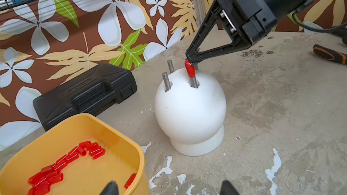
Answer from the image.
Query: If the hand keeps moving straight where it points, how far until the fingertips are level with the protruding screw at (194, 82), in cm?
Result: 18.4 centimetres
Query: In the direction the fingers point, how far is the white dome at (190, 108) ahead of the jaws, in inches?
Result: 6.5 inches
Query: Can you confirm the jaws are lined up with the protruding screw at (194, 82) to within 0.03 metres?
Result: no
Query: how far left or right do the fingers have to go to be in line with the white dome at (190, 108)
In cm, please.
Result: right: 2.8 centimetres
